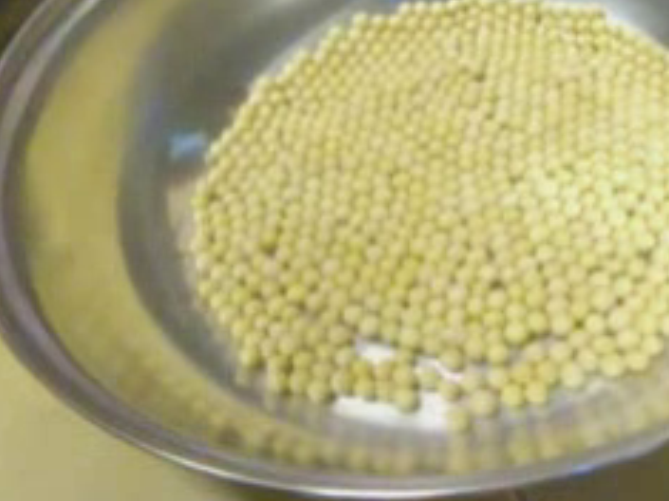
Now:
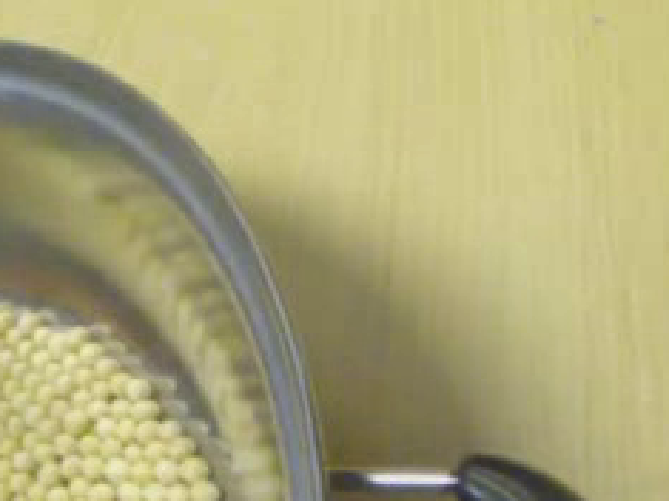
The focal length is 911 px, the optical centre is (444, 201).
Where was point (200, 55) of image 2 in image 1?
out of view
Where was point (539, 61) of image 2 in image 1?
out of view
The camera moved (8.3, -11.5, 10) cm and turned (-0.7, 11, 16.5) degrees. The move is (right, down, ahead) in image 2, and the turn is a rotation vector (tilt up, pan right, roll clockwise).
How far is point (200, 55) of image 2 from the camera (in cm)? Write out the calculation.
In image 1: out of view, so can't triangulate
Estimated depth: about 29.9 cm
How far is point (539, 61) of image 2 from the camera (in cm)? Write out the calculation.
In image 1: out of view, so can't triangulate
Estimated depth: about 26.9 cm
